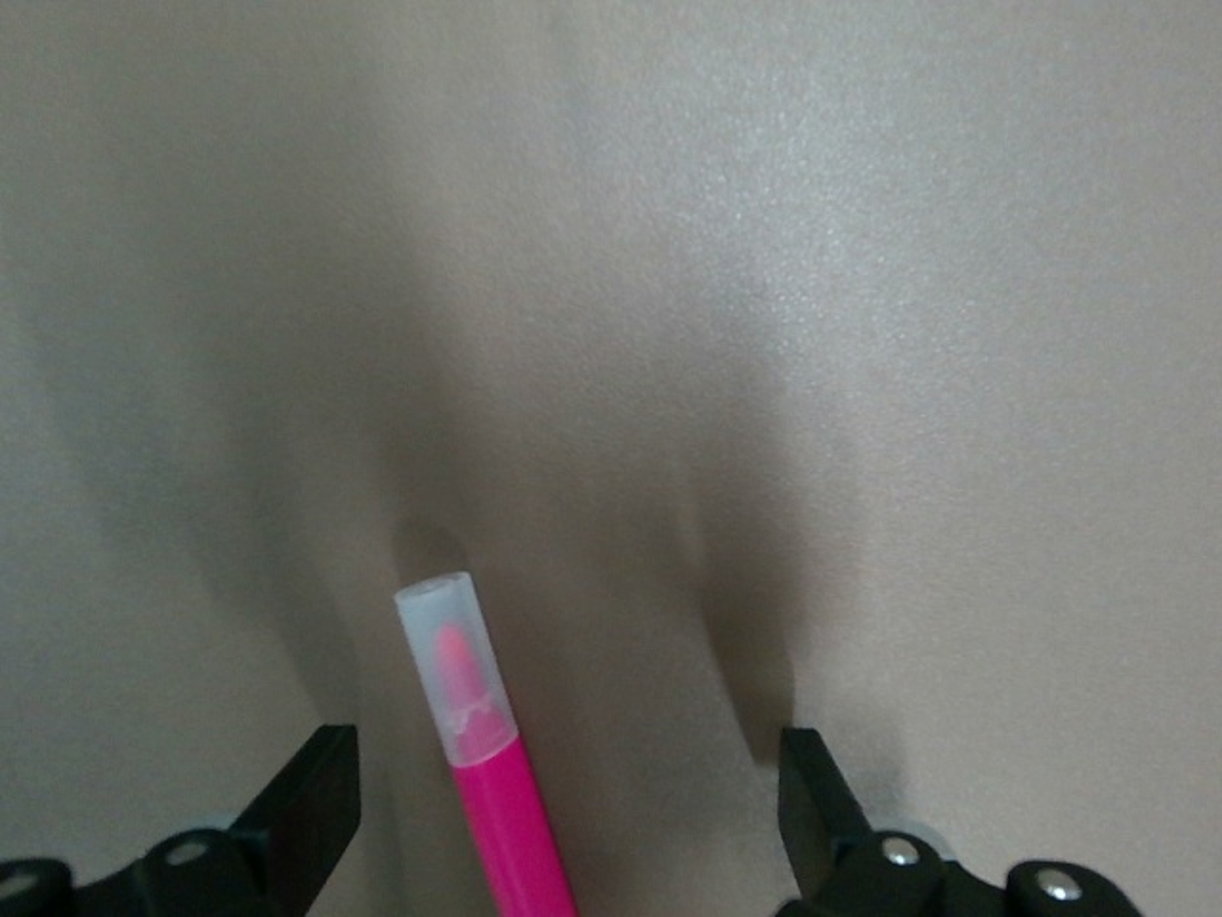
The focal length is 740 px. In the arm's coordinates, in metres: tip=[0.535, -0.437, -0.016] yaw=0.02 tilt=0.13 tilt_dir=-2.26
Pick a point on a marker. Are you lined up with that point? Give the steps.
Marker: pixel (440, 610)
Spot straight below the gripper: (570, 746)
Error right in the image ≈ -0.021 m
Error up in the image ≈ 0.038 m
Image right, in the arm's axes = (cos(yaw), sin(yaw)) = (cos(0.02), sin(0.02)) = (1.000, 0.020)
Image up, in the arm's axes = (-sin(yaw), cos(yaw)) = (-0.020, 1.000)
Move = error right · image right + error up · image up = -0.021 · (1.000, 0.020) + 0.038 · (-0.020, 1.000) = (-0.022, 0.038) m
Target = tip + move = (0.535, -0.437) + (-0.022, 0.038) = (0.513, -0.399) m
Distance to move = √((-0.022)² + 0.038²) = 0.044 m
Lined up (within 0.02 m)? 0.044 ≥ 0.02, so no
